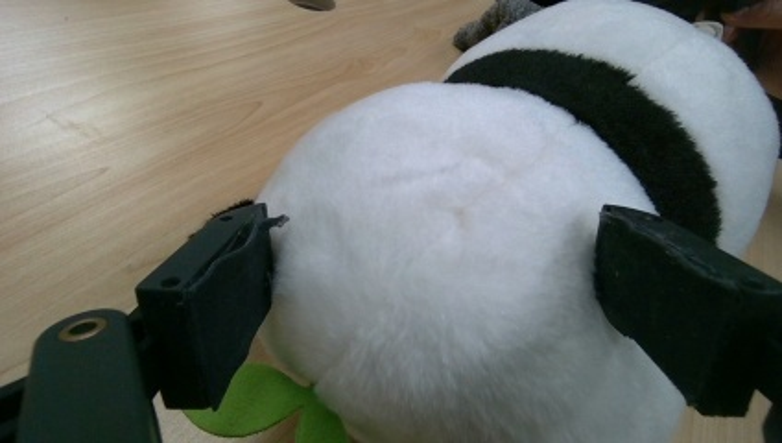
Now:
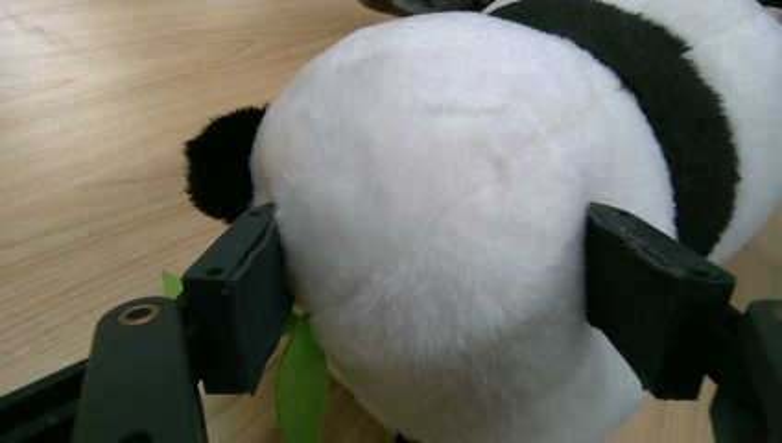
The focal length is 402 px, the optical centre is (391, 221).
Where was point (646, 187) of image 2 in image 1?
hidden
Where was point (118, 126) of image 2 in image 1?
[151, 206]
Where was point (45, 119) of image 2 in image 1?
[88, 209]
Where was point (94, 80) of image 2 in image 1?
[126, 165]
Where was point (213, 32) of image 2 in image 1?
[224, 100]
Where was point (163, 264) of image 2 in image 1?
hidden
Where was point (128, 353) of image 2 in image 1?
on the gripper
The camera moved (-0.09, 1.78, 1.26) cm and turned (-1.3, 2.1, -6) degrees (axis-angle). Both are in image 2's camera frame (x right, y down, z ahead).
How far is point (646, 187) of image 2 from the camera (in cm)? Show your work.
Match in image 1: hidden, so can't triangulate
Estimated depth ≈ 9.8 cm
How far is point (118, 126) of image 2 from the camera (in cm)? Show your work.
Match in image 1: (151, 206)
Lens distortion: small
Without the rotation = (151, 206) rotated by (1.3, -2.1, 6) degrees = (134, 170)
Shift in y = 170 - 126 = 44 px
Pixels from centre = 170 - 221 = -51 px
Depth = (focal length · move down - pixels from centre · move ahead) / shift = (402 · 1.78 - (-51) · 1.26) / 44 = (715.56 - (-64.26)) / 44 = 779.82 / 44 = 17.7 cm
